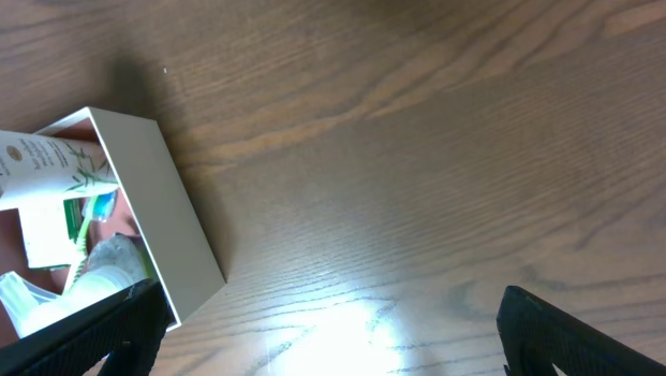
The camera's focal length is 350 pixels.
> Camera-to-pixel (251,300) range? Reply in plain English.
Its depth is about 14.3in.
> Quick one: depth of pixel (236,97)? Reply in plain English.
I'd say 13.8in.
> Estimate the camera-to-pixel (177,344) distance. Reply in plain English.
I'd estimate 14.8in.
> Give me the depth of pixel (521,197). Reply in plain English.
Estimated at 13.0in.
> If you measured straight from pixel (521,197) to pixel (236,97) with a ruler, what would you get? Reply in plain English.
That's roughly 11.6in.
